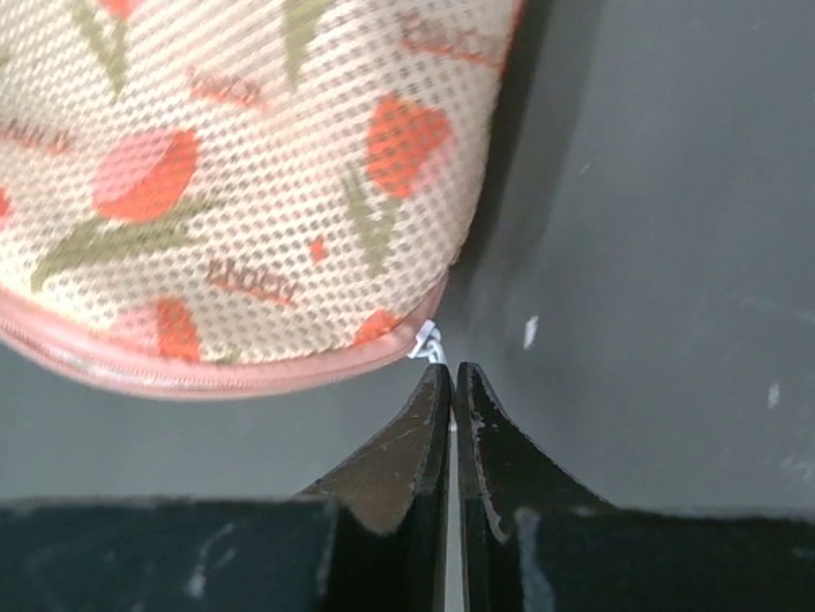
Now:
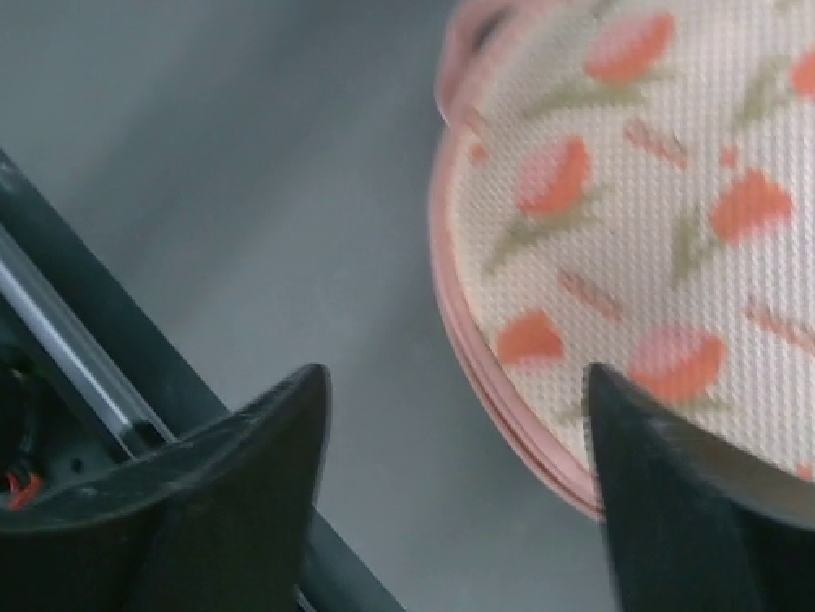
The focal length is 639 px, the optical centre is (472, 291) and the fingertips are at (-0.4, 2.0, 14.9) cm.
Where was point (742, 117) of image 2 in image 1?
out of view
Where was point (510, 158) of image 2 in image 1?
out of view
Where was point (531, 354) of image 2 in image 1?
out of view
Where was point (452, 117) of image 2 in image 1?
out of view
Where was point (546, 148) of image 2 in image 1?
out of view
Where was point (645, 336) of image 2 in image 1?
[105, 161]
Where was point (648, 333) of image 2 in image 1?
[108, 156]
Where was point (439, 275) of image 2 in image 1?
out of view
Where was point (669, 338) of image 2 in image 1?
[132, 152]
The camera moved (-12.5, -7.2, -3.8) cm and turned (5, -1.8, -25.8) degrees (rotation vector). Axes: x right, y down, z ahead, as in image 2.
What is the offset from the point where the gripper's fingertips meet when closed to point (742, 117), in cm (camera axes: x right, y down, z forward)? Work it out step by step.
Match in image 1: out of view, so can't triangulate
Depth ≈ 18.6 cm
Right of the camera = (x - centre x) * depth / focal length = (742 - 472) * 18.6 / 639 = 7.9 cm
Down from the camera = (y - centre y) * depth / focal length = (117 - 291) * 18.6 / 639 = -5.1 cm
Offset = (right, down, depth) - fingertips = (7.9, -5.1, 18.6) - (-0.4, 2.0, 14.9) = (8.3, -7.1, 3.7) cm
Is that point where the fingertips would close? no
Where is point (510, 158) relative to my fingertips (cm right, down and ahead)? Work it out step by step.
Match in image 1: out of view, so can't triangulate
Depth ≈ 20.8 cm
Right of the camera = (x - centre x) * depth / focal length = (510 - 472) * 20.8 / 639 = 1.2 cm
Down from the camera = (y - centre y) * depth / focal length = (158 - 291) * 20.8 / 639 = -4.3 cm
Offset = (right, down, depth) - fingertips = (1.2, -4.3, 20.8) - (-0.4, 2.0, 14.9) = (1.6, -6.3, 5.9) cm
Is that point where the fingertips would close? no
